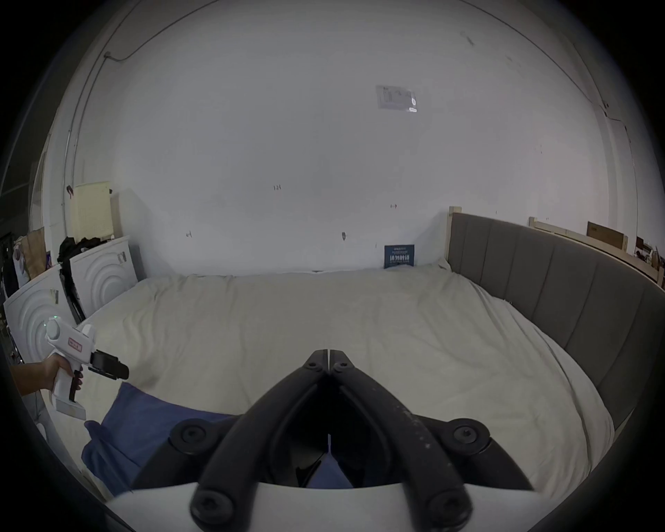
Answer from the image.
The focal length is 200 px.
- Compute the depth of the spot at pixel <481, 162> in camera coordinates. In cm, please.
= 87.0
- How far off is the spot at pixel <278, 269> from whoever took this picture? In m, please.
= 1.099
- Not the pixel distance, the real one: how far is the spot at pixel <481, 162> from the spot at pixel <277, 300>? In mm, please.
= 1373
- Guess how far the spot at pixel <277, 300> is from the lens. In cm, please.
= 72.8
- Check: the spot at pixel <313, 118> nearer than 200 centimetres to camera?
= yep
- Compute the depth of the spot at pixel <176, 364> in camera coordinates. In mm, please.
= 372
